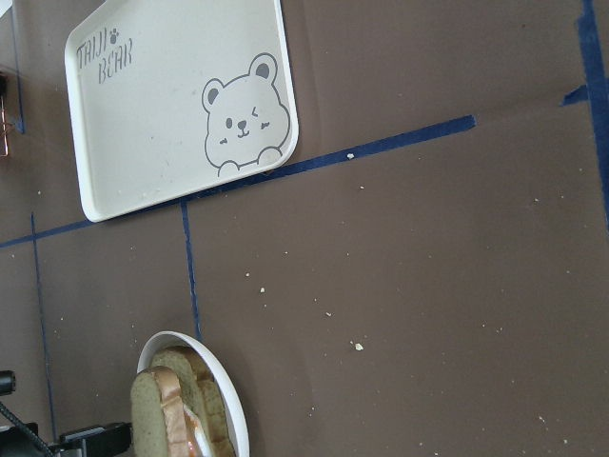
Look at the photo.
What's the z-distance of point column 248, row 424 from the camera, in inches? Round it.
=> 18 in
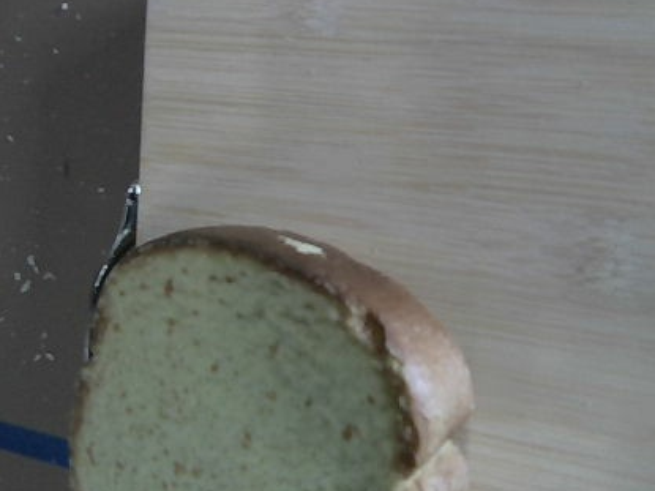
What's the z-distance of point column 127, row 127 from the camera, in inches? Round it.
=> 9 in
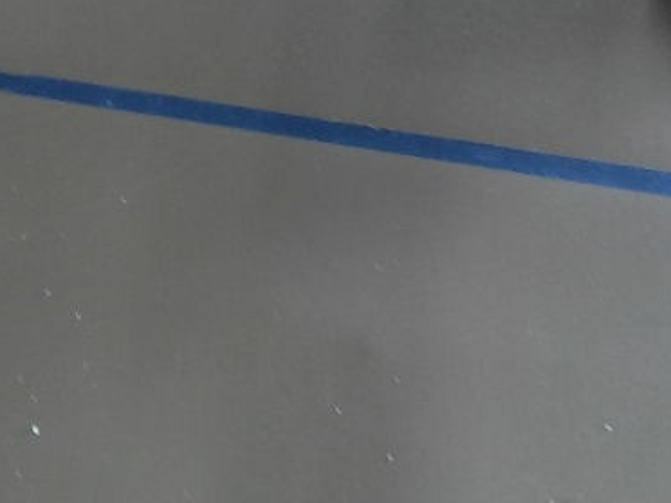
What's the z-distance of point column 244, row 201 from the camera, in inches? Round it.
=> 14 in
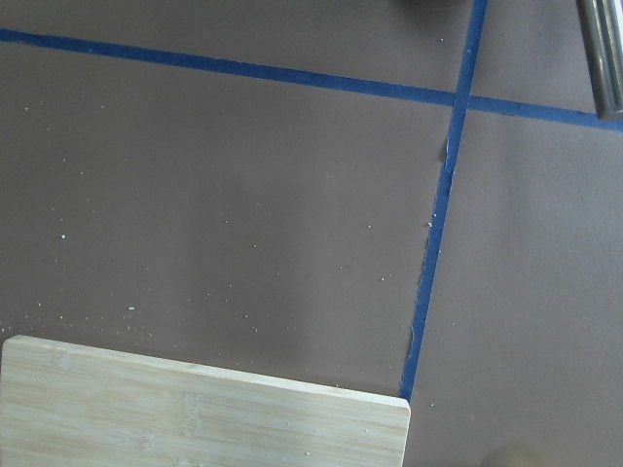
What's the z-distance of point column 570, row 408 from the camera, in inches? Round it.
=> 14 in
